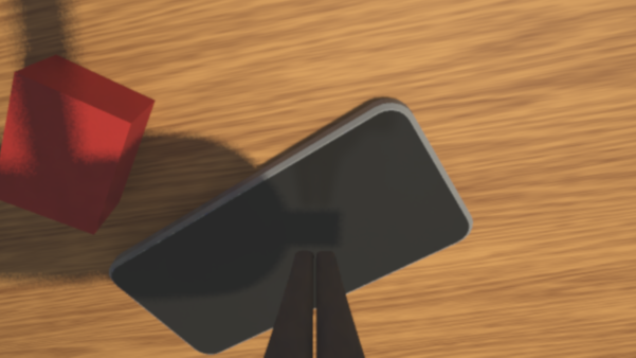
* **sideways move to the phone at column 290, row 207 (inches):** left: 0.4
* **wrist image vertical delta from the tool axis to the block at column 69, row 142 (inches):** up: 1.7
* **lateral gap from the gripper to the block at column 69, row 142 (inches):** left: 3.1
* **which closer to hand, the spot at column 26, row 14 or the spot at column 52, row 197:** spot at column 52, row 197
